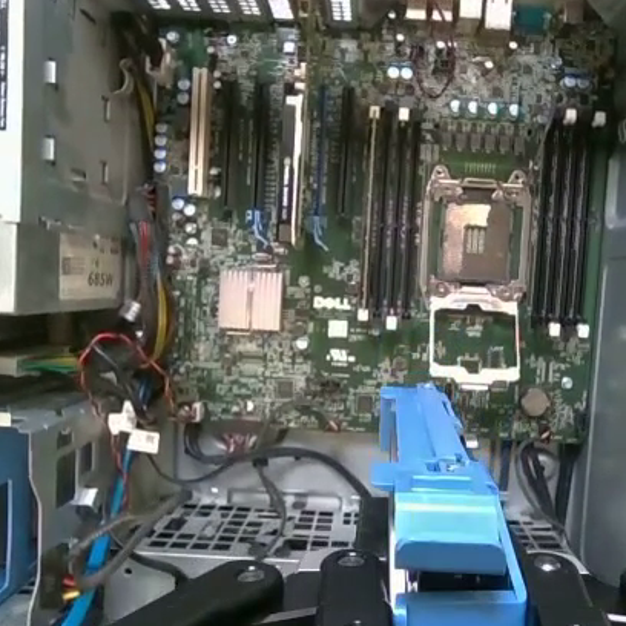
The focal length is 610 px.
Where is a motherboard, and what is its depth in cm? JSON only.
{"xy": [382, 194], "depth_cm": 43.4}
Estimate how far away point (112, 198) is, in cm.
38.9
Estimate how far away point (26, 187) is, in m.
0.293
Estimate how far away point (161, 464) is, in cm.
44.3
